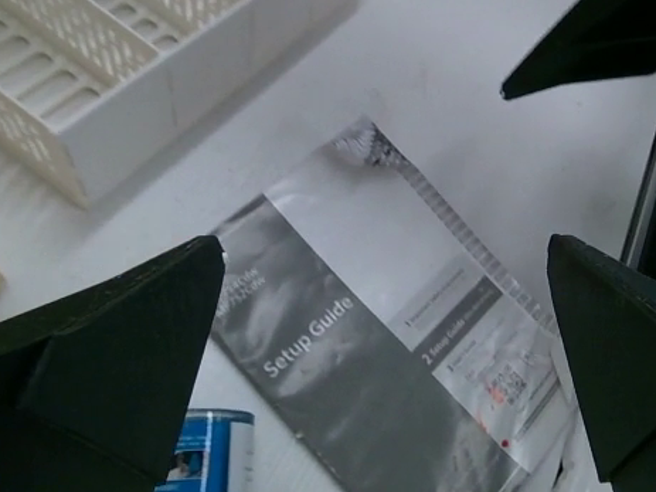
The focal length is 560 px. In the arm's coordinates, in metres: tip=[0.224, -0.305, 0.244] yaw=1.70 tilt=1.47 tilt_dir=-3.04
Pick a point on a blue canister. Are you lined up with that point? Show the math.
Blue canister: pixel (207, 484)
Where the gripper would land, going straight down: (296, 415)
Gap right in the picture ≈ -0.043 m
Gap up in the picture ≈ -0.043 m
Picture right, in the arm's axes = (cos(yaw), sin(yaw)) = (cos(1.70), sin(1.70)) = (-0.129, 0.992)
Picture up, in the arm's axes = (-sin(yaw), cos(yaw)) = (-0.992, -0.129)
Move = gap right × picture right + gap up × picture up = -0.043 × (-0.129, 0.992) + (-0.043) × (-0.992, -0.129) = (0.048, -0.037) m
Goal = tip + move = (0.224, -0.305) + (0.048, -0.037) = (0.272, -0.342) m
Length of the move = √(0.048² + (-0.037)²) = 0.061 m
Lined up (within 0.02 m)? 0.061 ≥ 0.02, so no
